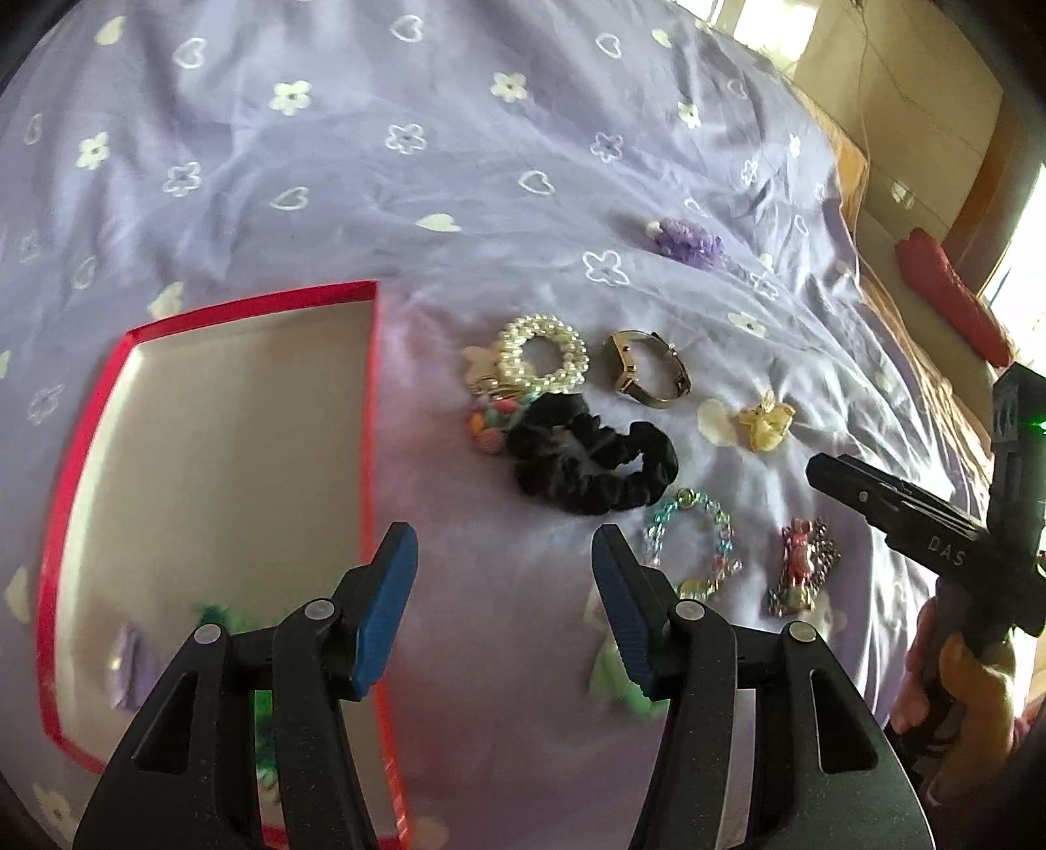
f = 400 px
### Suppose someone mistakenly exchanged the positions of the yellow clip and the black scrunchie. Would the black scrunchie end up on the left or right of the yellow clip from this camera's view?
right

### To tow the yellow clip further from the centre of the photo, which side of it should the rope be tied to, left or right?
right

